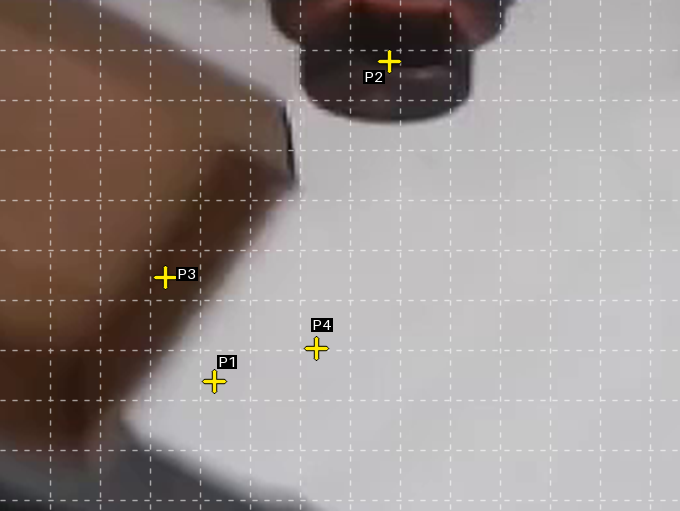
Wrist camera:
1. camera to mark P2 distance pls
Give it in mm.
108
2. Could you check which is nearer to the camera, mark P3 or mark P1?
mark P3
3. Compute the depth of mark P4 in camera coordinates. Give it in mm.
513
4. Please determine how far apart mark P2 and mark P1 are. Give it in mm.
423
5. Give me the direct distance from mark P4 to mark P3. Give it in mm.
87
